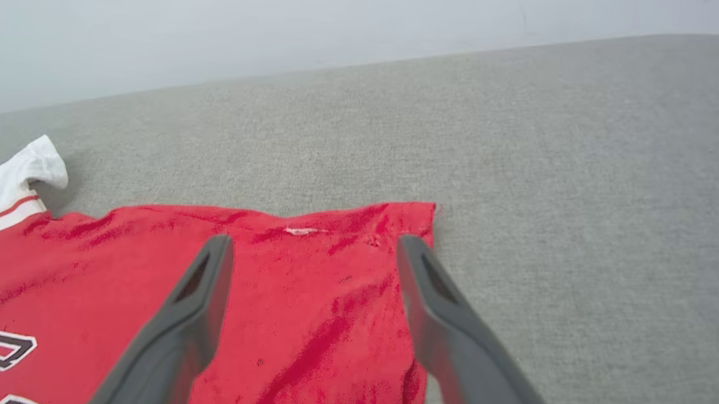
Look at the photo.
[request] Where in the image do you see the garment, and how far from the camera (in m)?
[reply] (295, 321), 0.213 meters
[request] Using depth, how far is pixel (228, 63) from pixel (378, 72) (m)?
[reply] They're about 0.296 meters apart.
